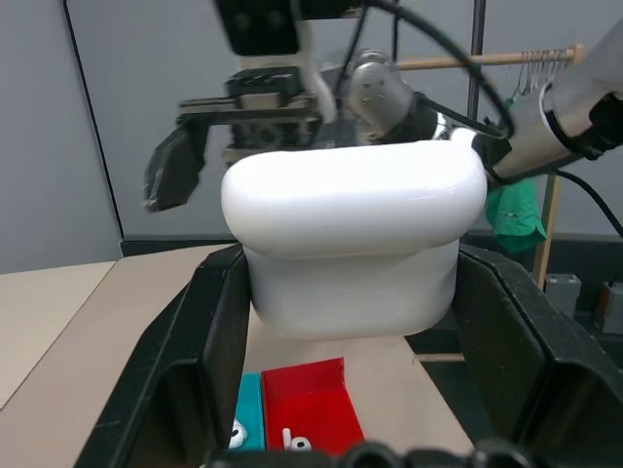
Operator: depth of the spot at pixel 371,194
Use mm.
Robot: 71mm
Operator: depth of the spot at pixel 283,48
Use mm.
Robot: 197mm
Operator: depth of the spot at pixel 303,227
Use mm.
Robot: 73mm
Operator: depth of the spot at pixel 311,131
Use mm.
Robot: 211mm
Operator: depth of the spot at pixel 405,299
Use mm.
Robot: 88mm
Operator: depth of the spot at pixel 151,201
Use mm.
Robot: 154mm
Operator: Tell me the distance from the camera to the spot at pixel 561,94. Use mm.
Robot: 285mm
